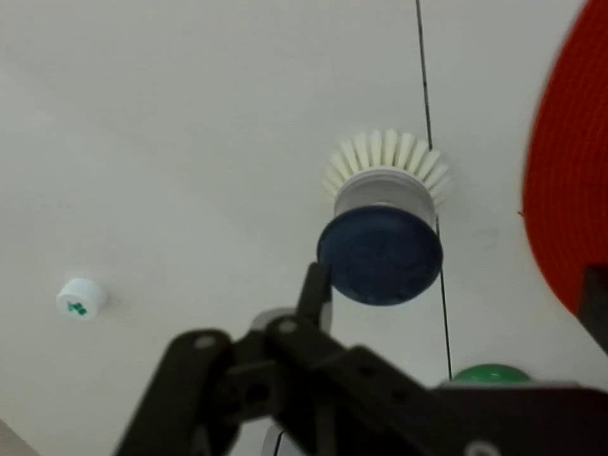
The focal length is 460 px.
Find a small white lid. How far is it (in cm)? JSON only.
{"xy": [81, 299], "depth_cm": 33.5}
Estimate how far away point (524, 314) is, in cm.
32.8
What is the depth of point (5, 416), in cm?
47.1
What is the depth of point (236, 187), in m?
0.283
